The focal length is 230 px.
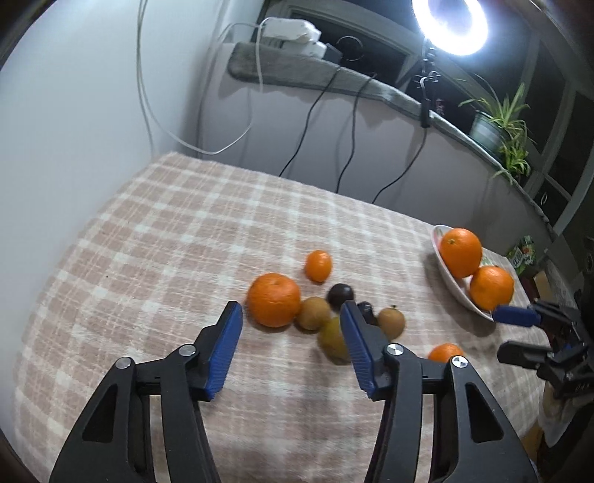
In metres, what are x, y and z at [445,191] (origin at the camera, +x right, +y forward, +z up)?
(0.417, 0.511, 0.152)

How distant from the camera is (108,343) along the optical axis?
0.106m

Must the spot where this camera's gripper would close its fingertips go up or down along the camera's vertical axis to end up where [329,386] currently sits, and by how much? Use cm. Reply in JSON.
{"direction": "down", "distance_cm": 6.1}

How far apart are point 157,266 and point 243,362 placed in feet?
0.339

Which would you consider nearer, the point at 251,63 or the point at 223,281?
the point at 223,281

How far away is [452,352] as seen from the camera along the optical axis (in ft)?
0.457

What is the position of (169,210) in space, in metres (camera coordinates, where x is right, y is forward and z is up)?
(-0.129, 0.213, 0.038)

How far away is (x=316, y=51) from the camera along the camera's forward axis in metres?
0.321

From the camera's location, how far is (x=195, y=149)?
0.451 meters

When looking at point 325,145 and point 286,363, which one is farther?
point 325,145

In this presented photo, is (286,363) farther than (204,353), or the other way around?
(286,363)

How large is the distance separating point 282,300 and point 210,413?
88 millimetres

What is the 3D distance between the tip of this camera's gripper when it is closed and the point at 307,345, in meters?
0.046

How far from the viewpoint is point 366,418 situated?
12.0cm

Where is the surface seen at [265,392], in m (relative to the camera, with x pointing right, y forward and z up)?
(-0.017, 0.122, -0.092)

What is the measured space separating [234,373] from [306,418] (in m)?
0.055

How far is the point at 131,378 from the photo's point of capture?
0.055 m

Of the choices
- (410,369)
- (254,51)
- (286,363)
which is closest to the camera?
(410,369)

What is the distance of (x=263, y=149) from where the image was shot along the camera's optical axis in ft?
1.531

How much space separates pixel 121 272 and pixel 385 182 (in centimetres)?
55.0

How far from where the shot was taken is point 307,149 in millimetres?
466

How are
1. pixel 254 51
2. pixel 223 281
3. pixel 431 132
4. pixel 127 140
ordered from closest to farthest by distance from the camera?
pixel 223 281, pixel 127 140, pixel 254 51, pixel 431 132

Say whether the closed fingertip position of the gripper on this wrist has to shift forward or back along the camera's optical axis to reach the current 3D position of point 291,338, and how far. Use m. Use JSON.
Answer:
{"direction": "forward", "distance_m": 0.026}

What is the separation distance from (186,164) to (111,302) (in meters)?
0.221

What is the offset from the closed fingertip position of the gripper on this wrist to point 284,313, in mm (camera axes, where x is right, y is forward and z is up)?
(-5, 19, -10)

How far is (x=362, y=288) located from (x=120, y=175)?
0.305m

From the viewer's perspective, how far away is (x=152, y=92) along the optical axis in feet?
0.682
